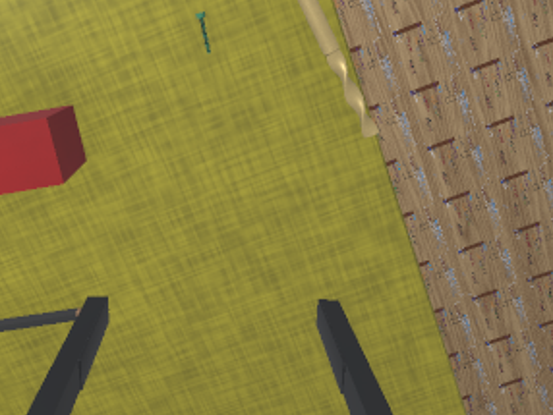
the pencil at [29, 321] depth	12 inches.
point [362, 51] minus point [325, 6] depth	35 inches.
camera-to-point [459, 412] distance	15 inches.
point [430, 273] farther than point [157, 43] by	45 inches.
